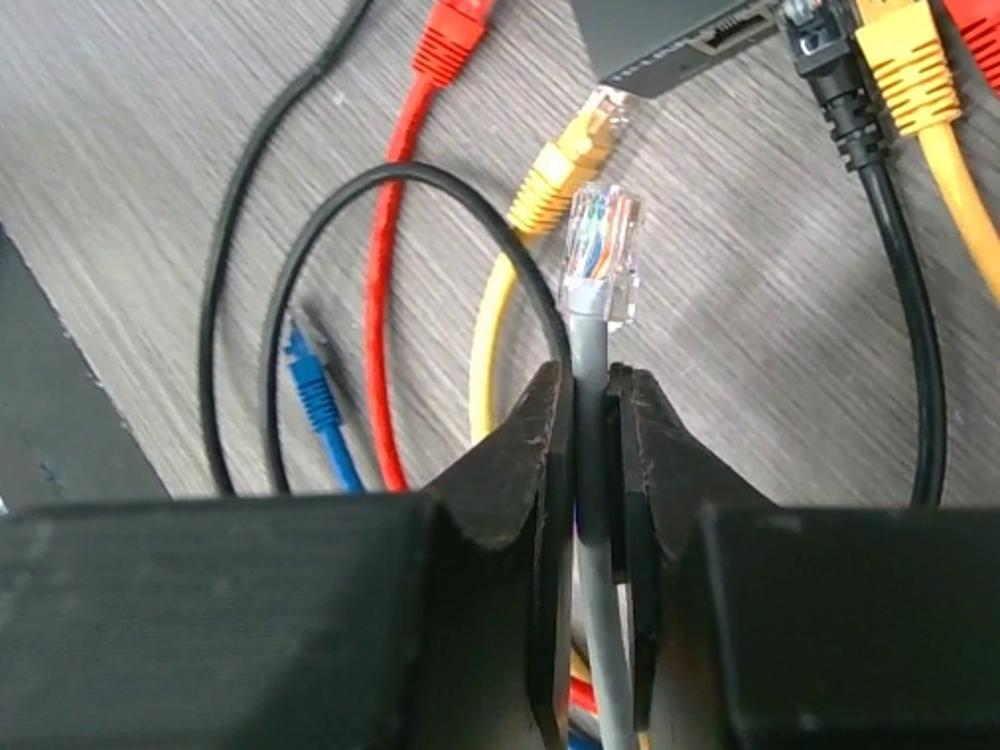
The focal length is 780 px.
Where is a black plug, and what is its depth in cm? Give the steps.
Position in the image: (825, 54)
Opposite edges: (807, 84), (864, 63)
Apparent span = sqrt((864 - 807)^2 + (84 - 63)^2) = 61 px
Real span: about 1.1 cm
Distance from the camera = focal length * real span / apparent span = 780 * 1.1 / 61 = 14.1 cm
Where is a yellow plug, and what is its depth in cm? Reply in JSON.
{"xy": [900, 44], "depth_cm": 13.9}
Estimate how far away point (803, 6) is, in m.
0.147
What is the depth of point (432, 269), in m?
0.221
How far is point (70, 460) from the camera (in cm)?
32.9
